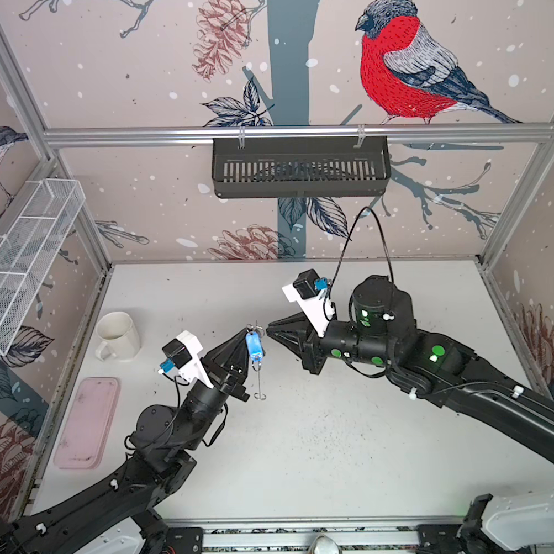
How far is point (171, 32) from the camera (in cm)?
83.2
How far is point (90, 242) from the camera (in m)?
1.216
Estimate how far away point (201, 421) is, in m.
0.620
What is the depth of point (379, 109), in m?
0.949
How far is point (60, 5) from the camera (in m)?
0.790
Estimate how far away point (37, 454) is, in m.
0.923
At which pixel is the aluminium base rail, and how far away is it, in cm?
(367, 547), 76.3 cm
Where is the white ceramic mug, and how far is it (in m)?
(115, 330), 1.009 m
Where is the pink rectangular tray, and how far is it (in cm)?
(86, 432), 88.9 cm
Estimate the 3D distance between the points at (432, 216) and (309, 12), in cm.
63.9
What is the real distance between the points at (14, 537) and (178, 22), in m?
0.913
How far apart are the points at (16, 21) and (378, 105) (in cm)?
77.6
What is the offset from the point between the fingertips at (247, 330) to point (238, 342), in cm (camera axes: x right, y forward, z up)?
-1.3, -1.6, -1.8
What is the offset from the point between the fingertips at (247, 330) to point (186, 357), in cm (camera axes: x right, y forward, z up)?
-8.2, -8.3, -3.2
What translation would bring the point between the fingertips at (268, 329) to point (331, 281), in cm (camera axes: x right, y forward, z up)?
8.8, -10.0, 7.4
